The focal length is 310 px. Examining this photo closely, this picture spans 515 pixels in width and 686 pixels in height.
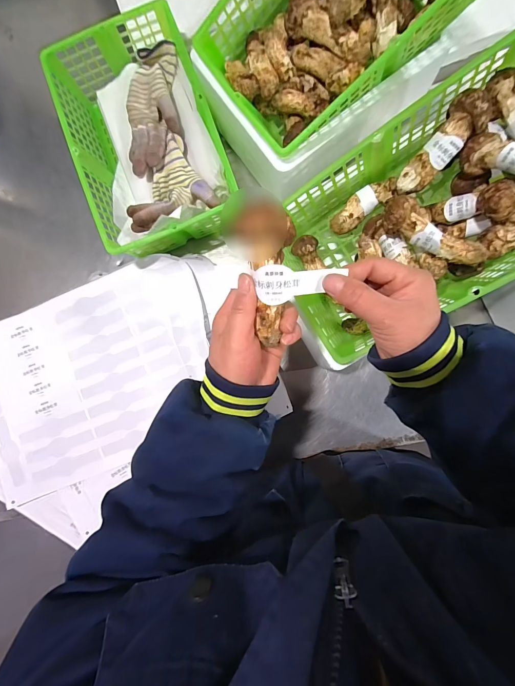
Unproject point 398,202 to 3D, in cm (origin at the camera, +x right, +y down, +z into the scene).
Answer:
(16.4, -16.3, 35.7)

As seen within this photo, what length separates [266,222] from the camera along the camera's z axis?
0.746 ft

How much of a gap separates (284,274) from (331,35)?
37.9 centimetres

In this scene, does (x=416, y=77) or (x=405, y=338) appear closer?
(x=405, y=338)

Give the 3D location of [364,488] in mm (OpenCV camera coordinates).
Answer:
(121, 162, 352)

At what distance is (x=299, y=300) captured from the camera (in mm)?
404

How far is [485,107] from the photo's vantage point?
31.7 cm

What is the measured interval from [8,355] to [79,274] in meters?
0.191

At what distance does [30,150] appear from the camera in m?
0.601

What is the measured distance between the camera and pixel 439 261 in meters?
0.369

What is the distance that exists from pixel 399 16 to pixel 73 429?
2.586 feet

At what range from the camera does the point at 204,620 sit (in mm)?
173

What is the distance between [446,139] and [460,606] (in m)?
0.419

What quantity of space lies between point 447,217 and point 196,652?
1.520 feet

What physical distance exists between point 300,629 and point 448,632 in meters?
0.065

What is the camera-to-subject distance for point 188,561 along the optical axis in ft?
0.893

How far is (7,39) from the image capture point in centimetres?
59.8

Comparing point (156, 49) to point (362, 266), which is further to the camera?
point (156, 49)

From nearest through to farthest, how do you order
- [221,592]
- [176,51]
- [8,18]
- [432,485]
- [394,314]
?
[221,592] < [394,314] < [432,485] < [176,51] < [8,18]

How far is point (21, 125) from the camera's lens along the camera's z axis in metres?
0.608

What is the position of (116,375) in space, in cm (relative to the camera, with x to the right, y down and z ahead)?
(-25.2, 5.7, 56.3)

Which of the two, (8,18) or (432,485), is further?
(8,18)

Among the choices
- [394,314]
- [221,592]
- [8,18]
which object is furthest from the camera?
[8,18]
